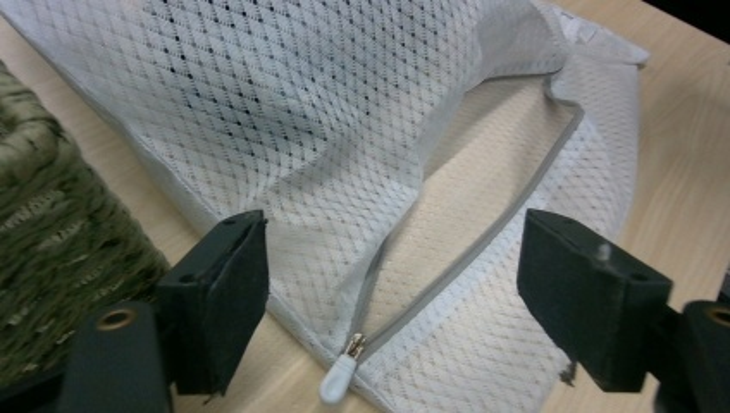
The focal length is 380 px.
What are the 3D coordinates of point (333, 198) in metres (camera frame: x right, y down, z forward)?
(-0.017, -0.004, 0.196)

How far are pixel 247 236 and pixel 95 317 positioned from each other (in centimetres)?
3.1

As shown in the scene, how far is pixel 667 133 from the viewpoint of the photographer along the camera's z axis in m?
0.28

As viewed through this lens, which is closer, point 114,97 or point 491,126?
point 114,97

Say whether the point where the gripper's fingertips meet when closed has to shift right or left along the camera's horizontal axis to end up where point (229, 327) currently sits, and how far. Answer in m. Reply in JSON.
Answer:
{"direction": "left", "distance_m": 0.036}

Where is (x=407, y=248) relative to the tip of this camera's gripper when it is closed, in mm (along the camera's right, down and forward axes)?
(13, 15, 86)

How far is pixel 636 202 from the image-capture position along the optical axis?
0.24 metres

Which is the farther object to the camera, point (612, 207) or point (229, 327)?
point (612, 207)

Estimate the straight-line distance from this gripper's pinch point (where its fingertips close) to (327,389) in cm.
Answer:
8.3

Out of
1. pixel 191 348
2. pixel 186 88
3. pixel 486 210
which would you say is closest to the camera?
pixel 191 348

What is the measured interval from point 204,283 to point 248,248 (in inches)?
0.74

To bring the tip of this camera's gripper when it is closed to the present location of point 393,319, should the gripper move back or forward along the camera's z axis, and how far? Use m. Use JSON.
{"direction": "forward", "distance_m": 0.064}

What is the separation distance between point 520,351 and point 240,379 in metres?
0.13

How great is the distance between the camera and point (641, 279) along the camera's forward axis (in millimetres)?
67

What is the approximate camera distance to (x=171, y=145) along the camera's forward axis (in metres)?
0.17

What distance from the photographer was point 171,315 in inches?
2.54

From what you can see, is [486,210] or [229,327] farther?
[486,210]

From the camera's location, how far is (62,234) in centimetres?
8.2

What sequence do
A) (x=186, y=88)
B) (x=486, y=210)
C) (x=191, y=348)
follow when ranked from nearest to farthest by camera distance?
(x=191, y=348)
(x=186, y=88)
(x=486, y=210)

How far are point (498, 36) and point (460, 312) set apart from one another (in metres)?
0.18

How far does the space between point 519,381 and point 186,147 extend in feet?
0.61

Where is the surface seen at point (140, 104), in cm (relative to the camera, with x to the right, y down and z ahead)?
(-9.8, -4.5, 16.1)

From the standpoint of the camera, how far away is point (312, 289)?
6.83 inches

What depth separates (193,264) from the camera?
0.231 ft

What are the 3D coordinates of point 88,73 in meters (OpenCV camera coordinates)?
(-0.117, -0.057, 0.156)

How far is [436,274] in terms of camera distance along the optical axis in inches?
7.61

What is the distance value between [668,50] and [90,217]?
465 millimetres
